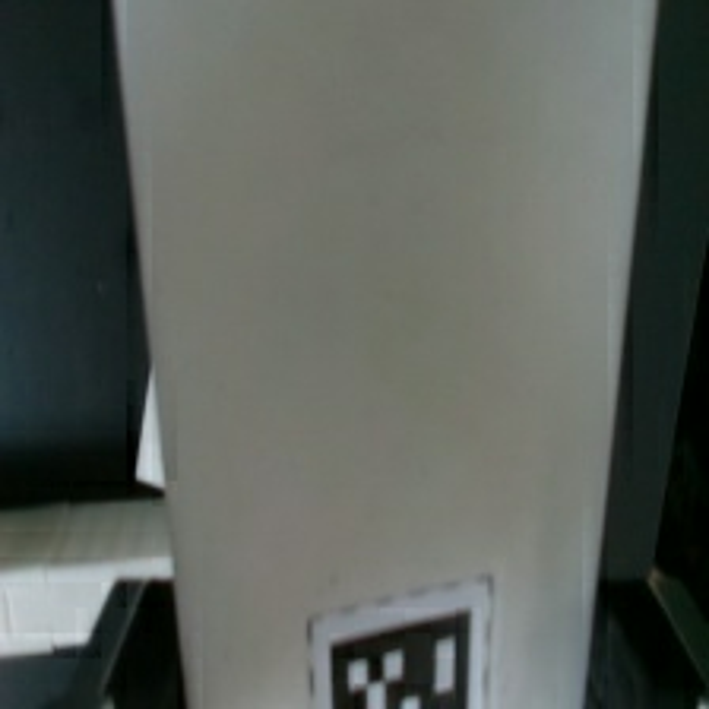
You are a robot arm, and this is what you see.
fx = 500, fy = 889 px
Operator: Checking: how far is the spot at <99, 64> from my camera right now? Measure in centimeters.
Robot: about 19.8 centimeters
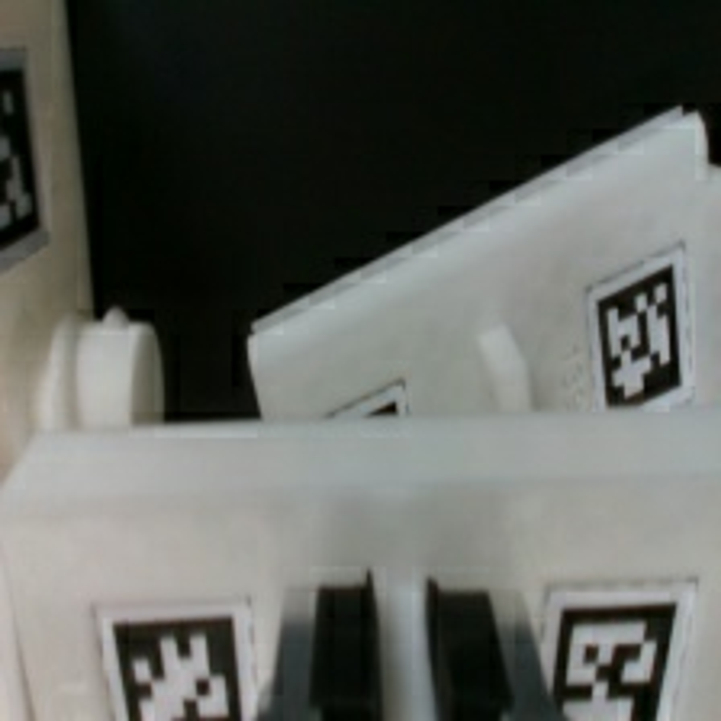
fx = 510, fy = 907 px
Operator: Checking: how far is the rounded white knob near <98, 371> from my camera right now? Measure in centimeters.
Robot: about 10.7 centimeters
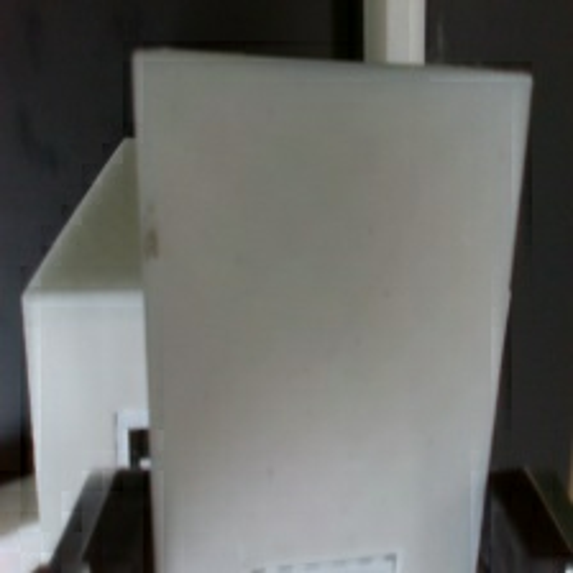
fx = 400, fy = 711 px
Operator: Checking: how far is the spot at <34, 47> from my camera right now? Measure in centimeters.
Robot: about 19.5 centimeters
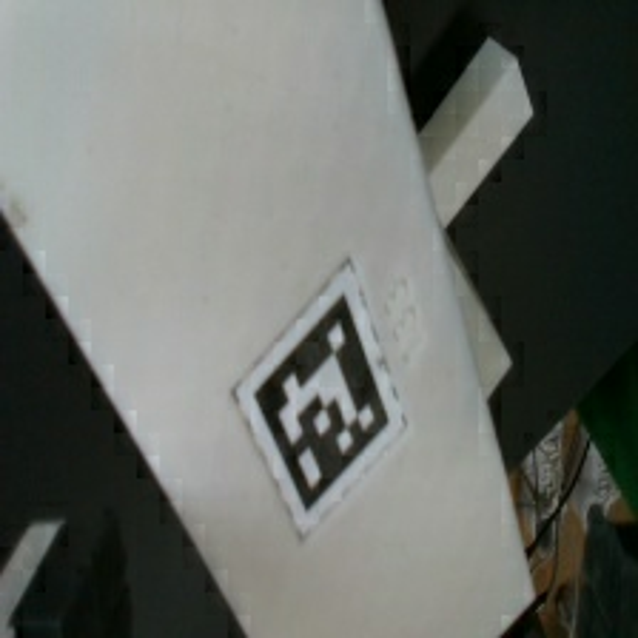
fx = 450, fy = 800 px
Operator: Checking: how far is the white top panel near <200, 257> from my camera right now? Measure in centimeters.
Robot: about 7.3 centimeters
